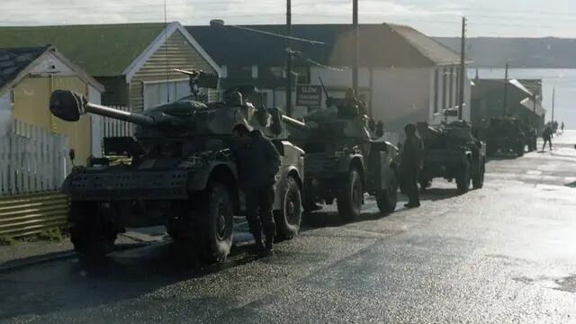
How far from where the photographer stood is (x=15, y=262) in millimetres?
11211

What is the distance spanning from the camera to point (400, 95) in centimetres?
4850

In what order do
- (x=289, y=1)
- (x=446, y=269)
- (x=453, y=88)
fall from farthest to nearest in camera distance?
(x=453, y=88)
(x=289, y=1)
(x=446, y=269)

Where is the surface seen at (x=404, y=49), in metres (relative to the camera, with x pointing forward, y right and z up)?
(49.38, 6.30, 6.06)

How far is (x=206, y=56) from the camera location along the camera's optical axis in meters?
31.6

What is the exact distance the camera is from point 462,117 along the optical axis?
52.6m

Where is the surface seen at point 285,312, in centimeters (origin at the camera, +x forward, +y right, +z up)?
(840, -2, -139)

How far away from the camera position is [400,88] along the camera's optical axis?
48.5 metres

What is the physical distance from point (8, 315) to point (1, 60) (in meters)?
9.31

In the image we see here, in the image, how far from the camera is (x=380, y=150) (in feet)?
60.3

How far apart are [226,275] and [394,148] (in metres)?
9.84

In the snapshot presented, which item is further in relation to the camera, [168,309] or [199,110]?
[199,110]

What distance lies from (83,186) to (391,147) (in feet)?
30.5

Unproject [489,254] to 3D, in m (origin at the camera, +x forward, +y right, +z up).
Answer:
(12.20, 2.69, -1.23)

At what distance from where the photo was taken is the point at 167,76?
27578 mm

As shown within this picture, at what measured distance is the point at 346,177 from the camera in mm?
16438

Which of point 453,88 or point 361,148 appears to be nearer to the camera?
point 361,148

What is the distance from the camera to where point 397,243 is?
1315 centimetres

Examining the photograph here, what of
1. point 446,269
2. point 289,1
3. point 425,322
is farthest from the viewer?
point 289,1

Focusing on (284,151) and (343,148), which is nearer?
(284,151)

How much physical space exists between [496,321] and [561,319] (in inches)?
24.1

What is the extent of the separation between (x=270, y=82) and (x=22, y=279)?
3951cm

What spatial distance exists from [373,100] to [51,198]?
36.0 m
